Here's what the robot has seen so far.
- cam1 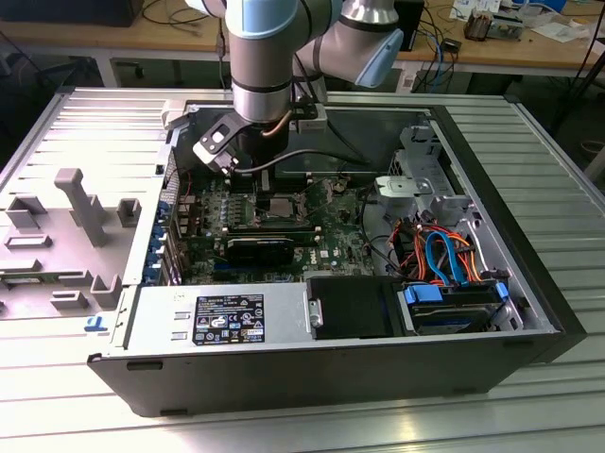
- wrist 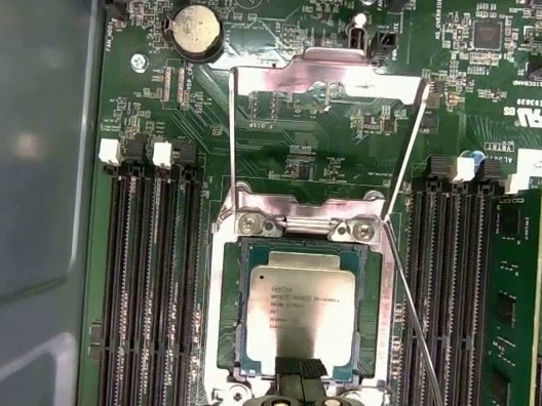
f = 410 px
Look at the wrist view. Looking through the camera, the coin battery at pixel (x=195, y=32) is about 0.165 meters away.
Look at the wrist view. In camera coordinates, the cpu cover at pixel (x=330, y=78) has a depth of 0.124 meters.
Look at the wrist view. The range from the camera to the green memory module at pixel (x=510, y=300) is 0.150 meters.
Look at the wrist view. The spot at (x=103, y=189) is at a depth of 0.168 meters.
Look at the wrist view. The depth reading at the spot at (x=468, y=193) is 0.162 meters.
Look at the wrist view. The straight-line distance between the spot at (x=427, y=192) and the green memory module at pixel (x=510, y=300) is 0.050 meters.
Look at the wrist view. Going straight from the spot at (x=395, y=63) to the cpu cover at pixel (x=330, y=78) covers 0.063 meters.
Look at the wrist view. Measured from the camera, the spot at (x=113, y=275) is 0.167 meters away.
